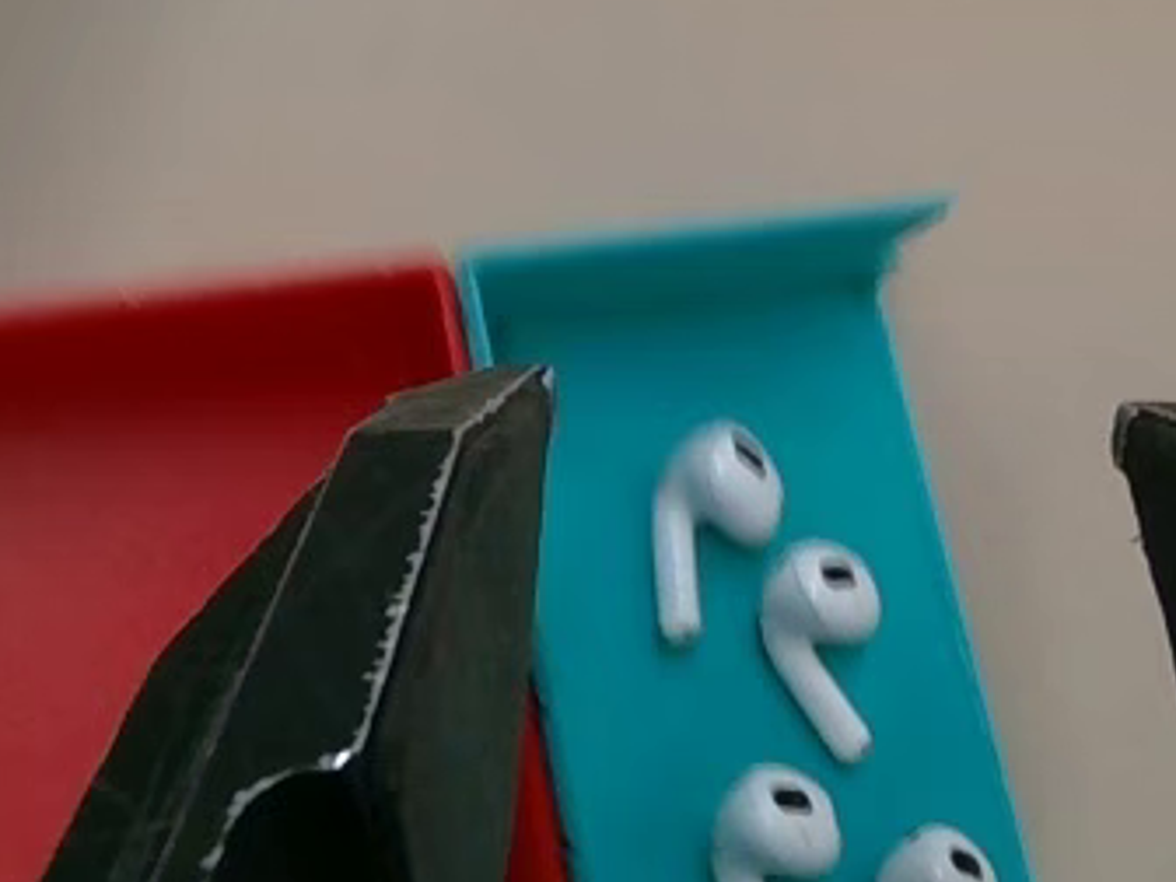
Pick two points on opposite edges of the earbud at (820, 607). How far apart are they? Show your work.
True span ≈ 2.4 cm
Endpoints: (811, 719), (826, 545)
Span in pixels = √((826 − 811)² + (719 − 545)²) = 175 px
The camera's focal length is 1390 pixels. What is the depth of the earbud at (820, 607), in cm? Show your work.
Depth = focal length × true span ÷ span in pixels = 1390 × 2.4 ÷ 175 = 19.1 cm
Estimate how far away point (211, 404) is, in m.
0.182
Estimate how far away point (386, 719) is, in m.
0.062
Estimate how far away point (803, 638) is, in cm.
19.1
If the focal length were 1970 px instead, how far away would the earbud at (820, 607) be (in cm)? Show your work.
Depth = focal length × true span ÷ span in pixels = 1970 × 2.4 ÷ 175 = 27.0 cm
